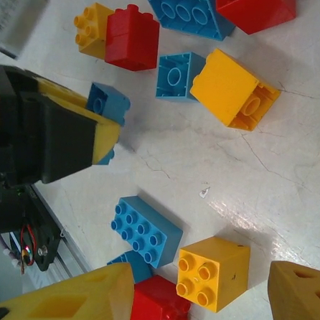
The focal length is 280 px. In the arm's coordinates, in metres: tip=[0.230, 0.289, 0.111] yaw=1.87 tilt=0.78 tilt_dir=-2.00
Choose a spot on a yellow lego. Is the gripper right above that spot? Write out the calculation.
Yellow lego: at (213, 275)
Going straight down, the gripper lands at: (296, 231)
Offset right in the image ≈ -0.038 m
Offset up in the image ≈ -0.024 m
Image right, in the arm's axes = (cos(yaw), sin(yaw)) = (cos(1.87), sin(1.87)) = (-0.295, 0.956)
Image up, in the arm's axes = (-sin(yaw), cos(yaw)) = (-0.956, -0.295)
Move = offset right · image right + offset up · image up = -0.038 · (-0.295, 0.956) + (-0.024) · (-0.956, -0.295) = (0.034, -0.029) m
New position = tip + move = (0.230, 0.289) + (0.034, -0.029) = (0.264, 0.260) m
Distance to move = √(0.034² + (-0.029)²) = 0.045 m
Lined up (within 0.02 m)? 0.045 ≥ 0.02, so no
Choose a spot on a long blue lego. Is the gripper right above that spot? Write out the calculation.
Long blue lego: at (147, 230)
Going straight down, the gripper lands at: (296, 231)
Offset right in the image ≈ -0.114 m
Offset up in the image ≈ -0.008 m
Image right, in the arm's axes = (cos(yaw), sin(yaw)) = (cos(1.87), sin(1.87)) = (-0.295, 0.956)
Image up, in the arm's axes = (-sin(yaw), cos(yaw)) = (-0.956, -0.295)
Move = offset right · image right + offset up · image up = -0.114 · (-0.295, 0.956) + (-0.008) · (-0.956, -0.295) = (0.041, -0.107) m
New position = tip + move = (0.230, 0.289) + (0.041, -0.107) = (0.271, 0.182) m
Distance to move = √(0.041² + (-0.107)²) = 0.115 m
Lined up (within 0.02 m)? 0.115 ≥ 0.02, so no
